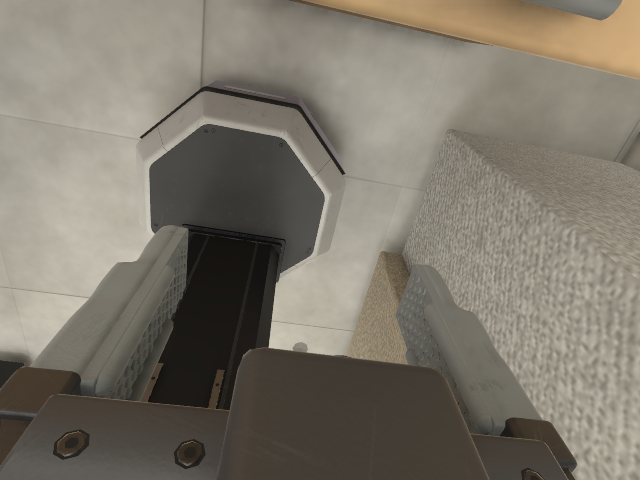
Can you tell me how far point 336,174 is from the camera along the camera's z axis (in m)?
0.897

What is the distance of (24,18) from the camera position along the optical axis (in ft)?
2.910

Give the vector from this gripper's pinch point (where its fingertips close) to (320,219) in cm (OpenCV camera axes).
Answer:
(1.0, -6.4, 74.4)

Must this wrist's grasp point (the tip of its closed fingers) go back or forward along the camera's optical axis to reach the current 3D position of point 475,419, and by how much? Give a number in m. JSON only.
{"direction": "back", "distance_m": 0.063}

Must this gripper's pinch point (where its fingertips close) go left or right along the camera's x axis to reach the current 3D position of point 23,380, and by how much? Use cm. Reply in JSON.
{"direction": "left", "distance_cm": 5.0}

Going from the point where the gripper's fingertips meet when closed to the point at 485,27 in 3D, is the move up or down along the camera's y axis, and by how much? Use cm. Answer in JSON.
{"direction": "up", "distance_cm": 14.0}

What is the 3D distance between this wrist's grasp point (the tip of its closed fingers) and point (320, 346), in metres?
1.365

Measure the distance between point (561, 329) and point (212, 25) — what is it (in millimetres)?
954

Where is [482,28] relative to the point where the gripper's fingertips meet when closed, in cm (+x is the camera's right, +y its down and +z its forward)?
(10.4, -13.9, 6.4)

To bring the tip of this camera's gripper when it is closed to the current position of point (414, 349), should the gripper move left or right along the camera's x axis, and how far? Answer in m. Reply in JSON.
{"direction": "right", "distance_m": 0.044}

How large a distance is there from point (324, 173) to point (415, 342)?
75.0 cm

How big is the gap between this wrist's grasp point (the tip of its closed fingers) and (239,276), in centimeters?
64.5

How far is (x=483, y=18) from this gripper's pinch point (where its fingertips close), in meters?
0.187

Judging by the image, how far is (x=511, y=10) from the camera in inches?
8.55

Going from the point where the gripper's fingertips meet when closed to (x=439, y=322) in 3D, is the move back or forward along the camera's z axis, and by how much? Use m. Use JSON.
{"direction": "back", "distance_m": 0.033}

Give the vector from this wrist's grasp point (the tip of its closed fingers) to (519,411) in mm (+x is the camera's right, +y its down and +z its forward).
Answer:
(59, 29, -63)

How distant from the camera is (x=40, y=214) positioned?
1143mm

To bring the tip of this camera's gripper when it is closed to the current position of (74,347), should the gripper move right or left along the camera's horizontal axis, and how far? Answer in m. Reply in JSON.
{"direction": "left", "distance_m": 0.047}

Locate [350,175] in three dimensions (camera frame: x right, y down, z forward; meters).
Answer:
(0.090, -0.191, 1.111)

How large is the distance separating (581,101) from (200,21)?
3.335ft
